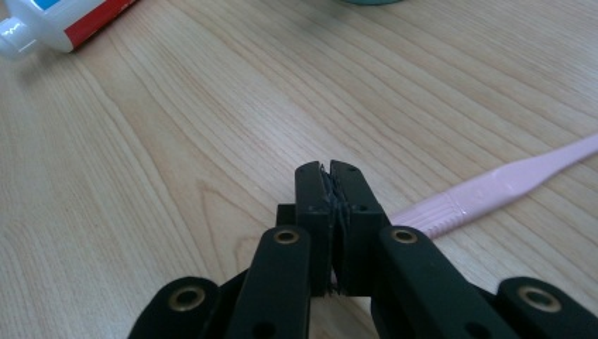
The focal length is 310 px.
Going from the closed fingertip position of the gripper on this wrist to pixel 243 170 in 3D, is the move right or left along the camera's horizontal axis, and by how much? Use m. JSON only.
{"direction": "left", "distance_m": 0.032}

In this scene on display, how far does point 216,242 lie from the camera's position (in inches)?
4.59

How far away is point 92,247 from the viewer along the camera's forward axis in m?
0.123

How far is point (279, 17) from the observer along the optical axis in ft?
0.574

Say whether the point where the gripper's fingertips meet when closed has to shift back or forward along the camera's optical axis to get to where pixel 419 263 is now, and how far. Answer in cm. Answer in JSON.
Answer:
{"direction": "back", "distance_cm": 5.2}

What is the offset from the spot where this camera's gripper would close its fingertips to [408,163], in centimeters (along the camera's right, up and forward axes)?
(3.5, 0.9, 0.9)

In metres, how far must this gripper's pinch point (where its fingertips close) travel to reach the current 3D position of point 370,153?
0.028

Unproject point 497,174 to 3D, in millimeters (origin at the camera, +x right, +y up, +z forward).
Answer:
(74, -2, 114)

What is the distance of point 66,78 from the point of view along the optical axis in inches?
6.94

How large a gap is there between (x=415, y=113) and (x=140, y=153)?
0.411 ft

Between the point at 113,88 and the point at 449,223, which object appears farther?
the point at 113,88

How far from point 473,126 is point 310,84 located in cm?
7.3

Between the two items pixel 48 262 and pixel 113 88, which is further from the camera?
pixel 113 88

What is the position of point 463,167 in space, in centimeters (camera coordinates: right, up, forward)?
(6.3, 0.1, 11.7)

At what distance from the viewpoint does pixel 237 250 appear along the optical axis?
11.4 cm

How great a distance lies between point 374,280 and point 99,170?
13.2 centimetres

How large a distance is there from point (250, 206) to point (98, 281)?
0.064 m

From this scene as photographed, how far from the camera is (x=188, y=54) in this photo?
17.1 centimetres

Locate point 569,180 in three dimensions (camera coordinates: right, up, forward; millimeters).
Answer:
(98, -4, 110)

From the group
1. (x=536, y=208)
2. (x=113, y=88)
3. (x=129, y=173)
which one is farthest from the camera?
(x=113, y=88)

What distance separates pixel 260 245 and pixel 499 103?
0.121 metres

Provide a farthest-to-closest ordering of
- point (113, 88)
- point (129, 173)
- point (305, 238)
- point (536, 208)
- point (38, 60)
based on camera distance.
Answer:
point (38, 60)
point (113, 88)
point (129, 173)
point (536, 208)
point (305, 238)

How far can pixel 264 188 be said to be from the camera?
125 millimetres

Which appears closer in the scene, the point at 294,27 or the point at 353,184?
the point at 353,184

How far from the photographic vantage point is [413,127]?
129 mm

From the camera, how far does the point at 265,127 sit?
139mm

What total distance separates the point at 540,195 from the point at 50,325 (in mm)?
183
